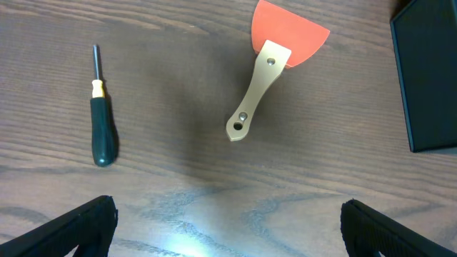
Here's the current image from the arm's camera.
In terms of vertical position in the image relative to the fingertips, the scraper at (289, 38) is further up.
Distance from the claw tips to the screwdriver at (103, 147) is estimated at 20 centimetres.
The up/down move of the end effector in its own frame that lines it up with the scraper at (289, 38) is 5 centimetres up.
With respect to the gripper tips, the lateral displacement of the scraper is 7 centimetres to the right.
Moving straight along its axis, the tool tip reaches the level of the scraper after 24 centimetres.
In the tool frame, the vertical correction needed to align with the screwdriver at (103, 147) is 5 centimetres down.
